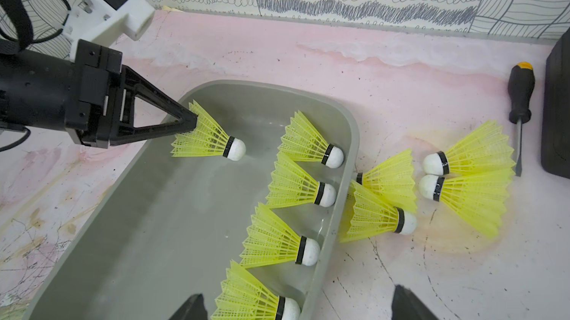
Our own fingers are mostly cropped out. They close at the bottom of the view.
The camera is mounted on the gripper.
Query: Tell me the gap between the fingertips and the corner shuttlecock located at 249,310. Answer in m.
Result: About 0.155 metres
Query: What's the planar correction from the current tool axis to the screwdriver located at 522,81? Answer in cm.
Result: Right 28.3 centimetres and up 2.8 centimetres
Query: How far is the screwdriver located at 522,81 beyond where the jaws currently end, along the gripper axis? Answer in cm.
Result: About 27.1 centimetres
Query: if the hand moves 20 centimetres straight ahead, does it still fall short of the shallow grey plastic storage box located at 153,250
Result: No
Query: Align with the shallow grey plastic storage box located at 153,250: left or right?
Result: Left
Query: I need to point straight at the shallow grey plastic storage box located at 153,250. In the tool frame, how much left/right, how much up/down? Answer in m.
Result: Left 0.180 metres and down 0.145 metres
